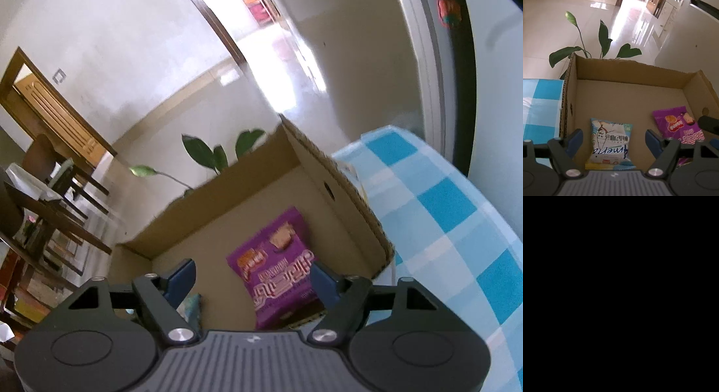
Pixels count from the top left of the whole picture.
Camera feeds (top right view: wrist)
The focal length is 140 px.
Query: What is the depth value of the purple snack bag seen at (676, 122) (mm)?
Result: 242 millimetres
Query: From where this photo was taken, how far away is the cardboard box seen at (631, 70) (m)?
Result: 0.267 metres
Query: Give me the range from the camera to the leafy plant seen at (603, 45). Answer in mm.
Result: 545 millimetres
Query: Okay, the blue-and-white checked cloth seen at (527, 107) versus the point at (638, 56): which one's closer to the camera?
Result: the blue-and-white checked cloth seen at (527, 107)
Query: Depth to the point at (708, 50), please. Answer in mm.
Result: 443 millimetres
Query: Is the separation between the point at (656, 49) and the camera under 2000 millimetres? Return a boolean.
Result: true
